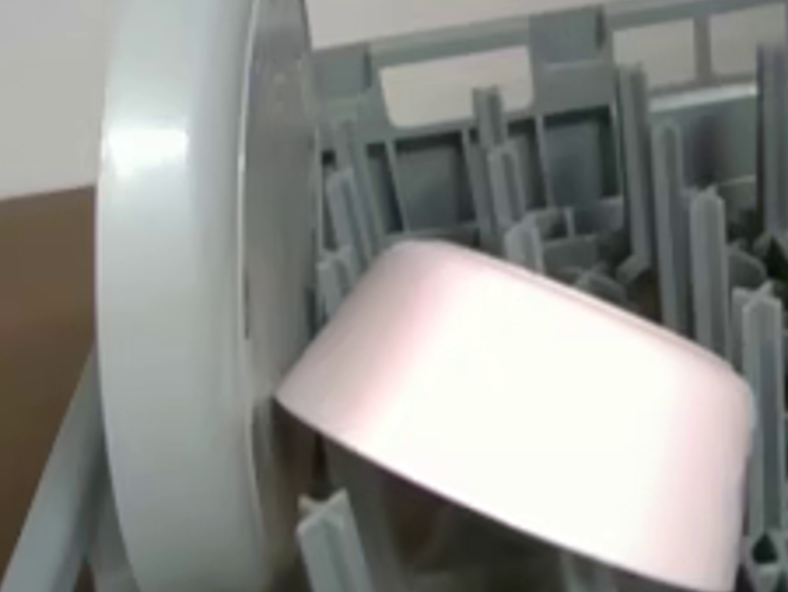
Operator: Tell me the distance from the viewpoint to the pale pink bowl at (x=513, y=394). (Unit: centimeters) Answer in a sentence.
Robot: The range from the camera to the pale pink bowl at (x=513, y=394) is 23.5 cm.
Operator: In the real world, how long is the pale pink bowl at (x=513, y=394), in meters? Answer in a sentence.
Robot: Based on the photo, the length of the pale pink bowl at (x=513, y=394) is estimated at 0.100 m.
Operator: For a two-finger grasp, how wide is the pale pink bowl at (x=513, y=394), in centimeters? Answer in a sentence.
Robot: A gripper closing on the pale pink bowl at (x=513, y=394) needs an opening of about 5.1 cm.
